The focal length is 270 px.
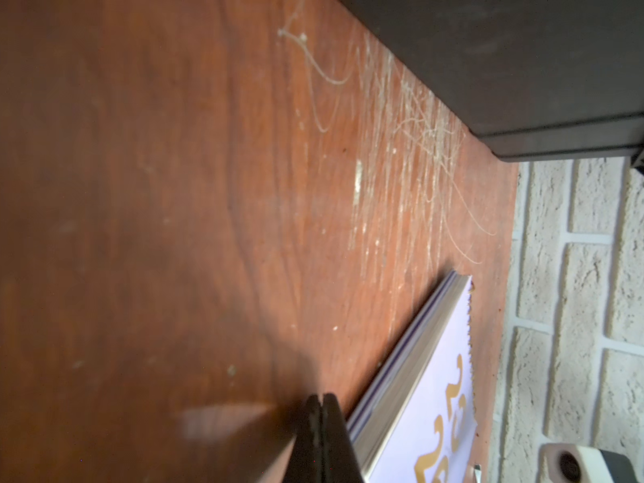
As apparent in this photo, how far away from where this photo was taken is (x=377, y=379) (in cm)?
12.4

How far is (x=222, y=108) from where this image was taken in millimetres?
66

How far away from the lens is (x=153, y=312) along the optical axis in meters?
0.059

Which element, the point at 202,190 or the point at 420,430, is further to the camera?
the point at 420,430

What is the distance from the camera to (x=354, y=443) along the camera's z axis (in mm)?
104

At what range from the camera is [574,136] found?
15.5cm

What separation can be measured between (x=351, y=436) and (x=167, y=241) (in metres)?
0.098

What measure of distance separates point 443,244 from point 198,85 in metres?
0.162

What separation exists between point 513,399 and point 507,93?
42.9cm

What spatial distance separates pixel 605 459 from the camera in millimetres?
209

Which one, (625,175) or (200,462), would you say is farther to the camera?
(625,175)

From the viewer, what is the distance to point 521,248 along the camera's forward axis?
14.84 inches

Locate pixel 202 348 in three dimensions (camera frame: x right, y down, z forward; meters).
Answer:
(-0.030, 0.025, 0.067)

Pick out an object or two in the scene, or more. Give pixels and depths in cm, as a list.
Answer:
- black toolbox (528, 62): 9.8 cm

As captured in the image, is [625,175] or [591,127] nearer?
[591,127]

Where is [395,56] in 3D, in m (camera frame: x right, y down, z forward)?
(0.032, -0.074, 0.116)

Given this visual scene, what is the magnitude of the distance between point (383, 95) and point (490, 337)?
0.307m

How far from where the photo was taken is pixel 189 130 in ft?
0.201
